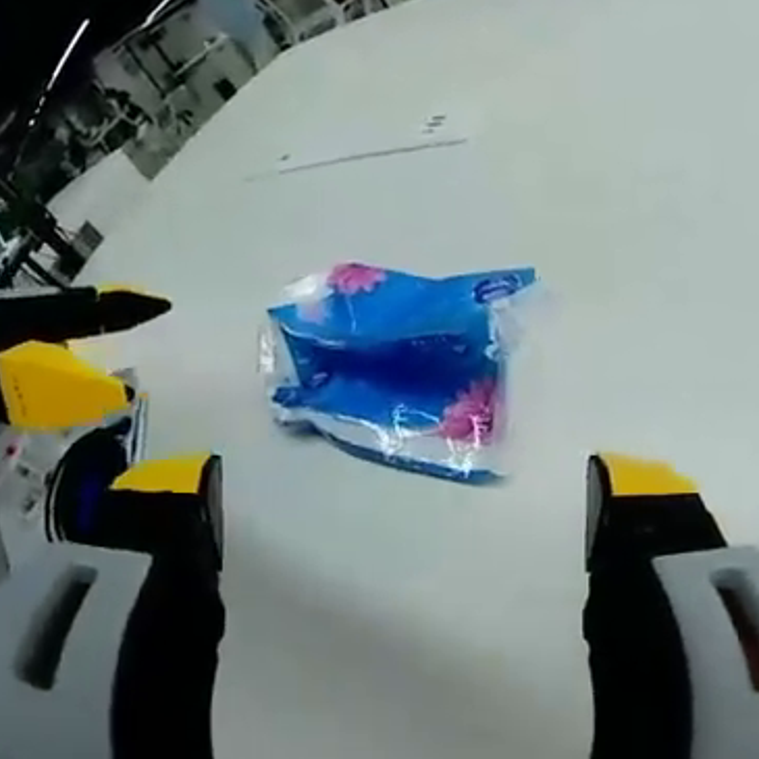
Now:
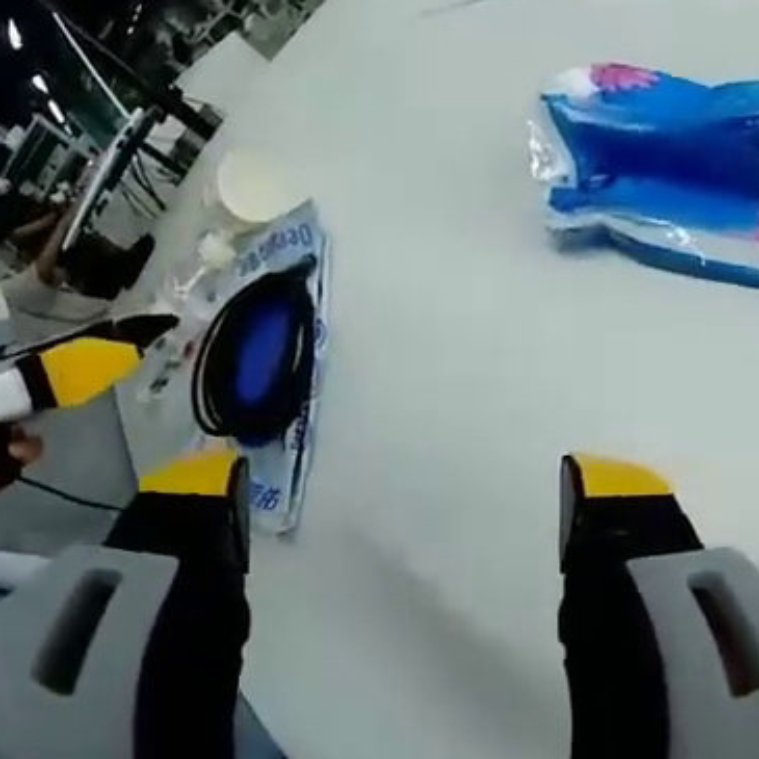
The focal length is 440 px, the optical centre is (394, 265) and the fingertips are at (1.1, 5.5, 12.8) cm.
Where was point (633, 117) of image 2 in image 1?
[333, 334]
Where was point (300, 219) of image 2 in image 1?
[125, 381]
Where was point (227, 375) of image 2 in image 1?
[72, 506]
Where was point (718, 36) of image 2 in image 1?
[468, 217]
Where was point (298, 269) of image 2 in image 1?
[118, 427]
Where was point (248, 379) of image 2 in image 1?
[85, 512]
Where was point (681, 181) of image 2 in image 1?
[387, 379]
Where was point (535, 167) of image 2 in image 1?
[263, 370]
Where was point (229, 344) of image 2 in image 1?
[72, 482]
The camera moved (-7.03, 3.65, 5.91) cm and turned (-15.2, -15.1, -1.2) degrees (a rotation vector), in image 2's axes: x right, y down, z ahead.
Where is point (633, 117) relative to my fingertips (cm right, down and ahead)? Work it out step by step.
Match in image 1: (333, 334)
Lens distortion: too large to triangulate
Depth ≈ 15.3 cm
Right of the camera ≈ 9.7 cm
Down from the camera ≈ -6.0 cm
Offset = (right, down, depth) - fingertips = (9.7, -6.0, 15.3) - (1.1, 5.5, 12.8) = (8.6, -11.5, 2.5) cm
Would closing now pinch that exact spot? no
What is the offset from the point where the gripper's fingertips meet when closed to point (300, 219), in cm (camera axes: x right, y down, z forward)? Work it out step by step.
Match in image 1: (125, 381)
Lens distortion: too large to triangulate
Depth ≈ 30.5 cm
Right of the camera = (x - centre x) * depth / focal length = (300 - 394) * 30.5 / 440 = -6.5 cm
Down from the camera = (y - centre y) * depth / focal length = (219 - 265) * 30.5 / 440 = -3.2 cm
Offset = (right, down, depth) - fingertips = (-6.5, -3.2, 30.5) - (1.1, 5.5, 12.8) = (-7.6, -8.7, 17.7) cm
Would closing now pinch that exact spot? no
